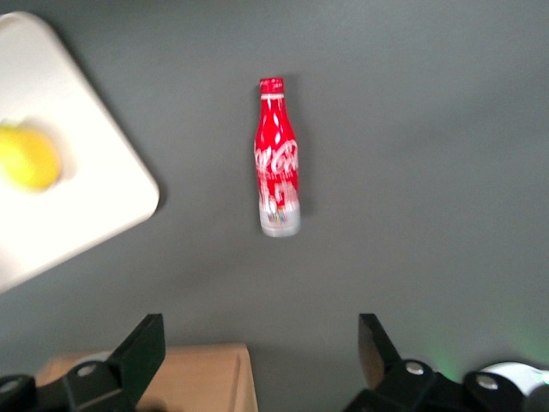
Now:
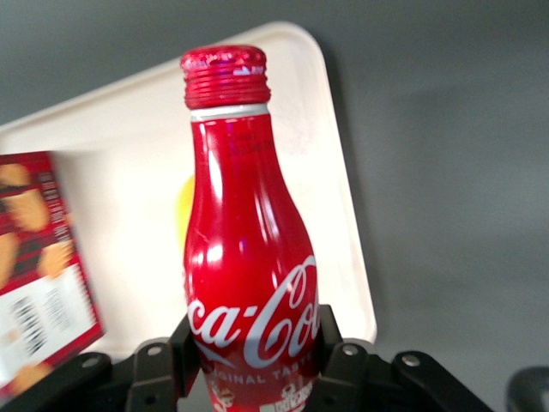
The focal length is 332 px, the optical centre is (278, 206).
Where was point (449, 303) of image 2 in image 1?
[188, 166]
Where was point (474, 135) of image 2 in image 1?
[154, 60]
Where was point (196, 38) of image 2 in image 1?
out of view
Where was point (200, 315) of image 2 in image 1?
moved
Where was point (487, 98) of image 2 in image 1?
[150, 36]
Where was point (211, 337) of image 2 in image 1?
moved
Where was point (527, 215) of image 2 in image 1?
[201, 99]
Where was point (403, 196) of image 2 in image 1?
[133, 109]
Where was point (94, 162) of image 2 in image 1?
out of view
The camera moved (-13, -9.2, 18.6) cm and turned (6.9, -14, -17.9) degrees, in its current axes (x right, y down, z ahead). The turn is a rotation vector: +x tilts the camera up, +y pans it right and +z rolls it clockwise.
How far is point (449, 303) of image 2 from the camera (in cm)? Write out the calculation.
Match in image 1: (188, 166)
Lens distortion: small
Corrected for the turn = (188, 166) rotated by (-6.9, 14, 17.9) degrees = (280, 194)
Parallax in x = 280 - 449 = -169 px
Pixels from centre = 280 - 278 = 2 px
Depth = (focal length * move right - pixels from centre * move ahead) / parallax = (332 * (-13) - 2 * 18.6) / (-169) = (-4316 - 37.2) / (-169) = -4353.2 / (-169) = 25.8 cm
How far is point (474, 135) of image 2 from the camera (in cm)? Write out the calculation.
Match in image 1: (154, 60)
Lens distortion: small
Corrected for the turn = (154, 60) rotated by (-6.9, 14, 17.9) degrees = (282, 94)
Parallax in x = 282 - 474 = -192 px
Pixels from centre = 282 - 278 = 4 px
Depth = (focal length * move right - pixels from centre * move ahead) / parallax = (332 * (-13) - 4 * 18.6) / (-192) = (-4316 - 74.4) / (-192) = -4390.4 / (-192) = 22.9 cm
